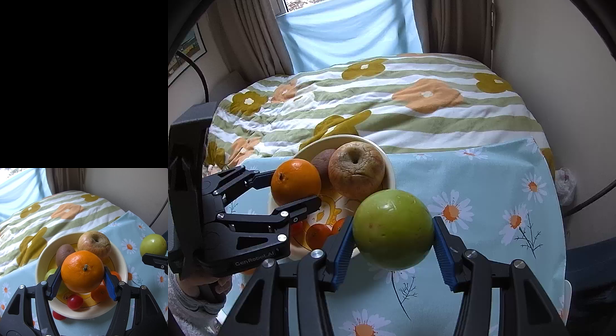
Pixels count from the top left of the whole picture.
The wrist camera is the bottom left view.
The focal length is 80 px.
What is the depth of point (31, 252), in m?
0.40
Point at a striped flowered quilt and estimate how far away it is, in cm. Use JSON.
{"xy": [45, 222], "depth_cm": 56.2}
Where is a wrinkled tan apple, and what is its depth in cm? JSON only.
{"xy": [94, 244], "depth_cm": 14.4}
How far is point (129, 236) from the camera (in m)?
0.25
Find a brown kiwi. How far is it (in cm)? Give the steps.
Location: (64, 253)
Opposite edges: (55, 261), (71, 245)
Size in the image = sqrt((71 - 55)^2 + (261 - 245)^2) = 23 px
Physical size: about 5.0 cm
Distance from the camera = focal length * physical size / size in the image = 80 * 5.0 / 23 = 17.4 cm
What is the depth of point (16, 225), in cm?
55.3
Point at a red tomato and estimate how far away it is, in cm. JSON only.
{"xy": [75, 302], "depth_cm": 11.9}
